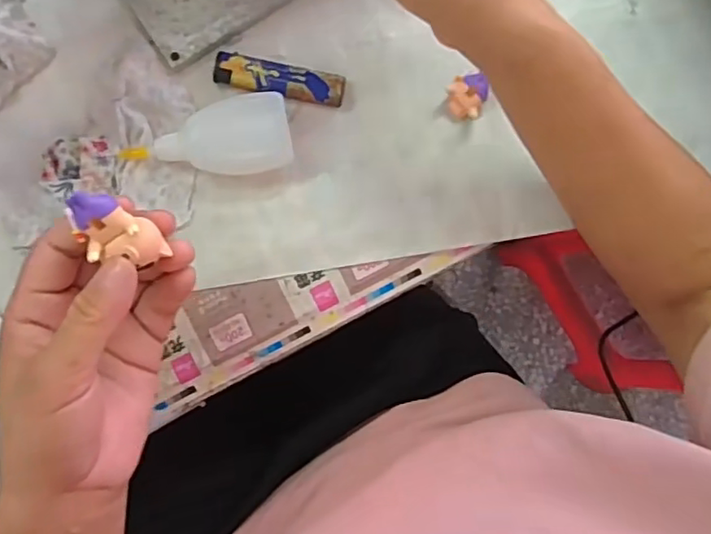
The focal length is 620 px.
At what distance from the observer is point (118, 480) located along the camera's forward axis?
0.975 feet

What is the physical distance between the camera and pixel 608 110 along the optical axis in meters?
0.305

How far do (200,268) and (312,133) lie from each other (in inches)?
4.32

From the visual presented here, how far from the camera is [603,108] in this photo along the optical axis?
11.91 inches

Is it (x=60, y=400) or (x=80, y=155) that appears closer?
(x=60, y=400)

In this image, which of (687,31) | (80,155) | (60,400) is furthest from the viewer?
(687,31)

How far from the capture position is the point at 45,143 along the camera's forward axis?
0.371 meters

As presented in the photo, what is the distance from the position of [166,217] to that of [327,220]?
4.80 inches

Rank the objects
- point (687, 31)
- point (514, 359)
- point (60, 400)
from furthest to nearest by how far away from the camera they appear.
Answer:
point (514, 359), point (687, 31), point (60, 400)

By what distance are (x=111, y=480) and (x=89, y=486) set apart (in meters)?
0.011

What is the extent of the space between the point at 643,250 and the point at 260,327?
0.747 ft

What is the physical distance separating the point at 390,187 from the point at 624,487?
213 millimetres

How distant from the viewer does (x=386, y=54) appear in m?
0.395

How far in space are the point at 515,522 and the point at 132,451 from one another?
0.190m

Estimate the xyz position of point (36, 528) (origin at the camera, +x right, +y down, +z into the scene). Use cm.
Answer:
(-14.2, 11.6, 27.5)

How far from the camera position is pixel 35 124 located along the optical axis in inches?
14.68

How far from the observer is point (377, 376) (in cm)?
44.3

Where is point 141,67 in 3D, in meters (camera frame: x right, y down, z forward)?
(-0.130, -0.121, 0.376)

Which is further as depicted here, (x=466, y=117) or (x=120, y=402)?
(x=466, y=117)

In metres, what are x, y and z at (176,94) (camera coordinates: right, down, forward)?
(-0.110, -0.106, 0.381)

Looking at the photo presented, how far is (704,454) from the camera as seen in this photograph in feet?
0.865

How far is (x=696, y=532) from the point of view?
0.780ft

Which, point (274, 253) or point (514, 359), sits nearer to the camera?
point (274, 253)
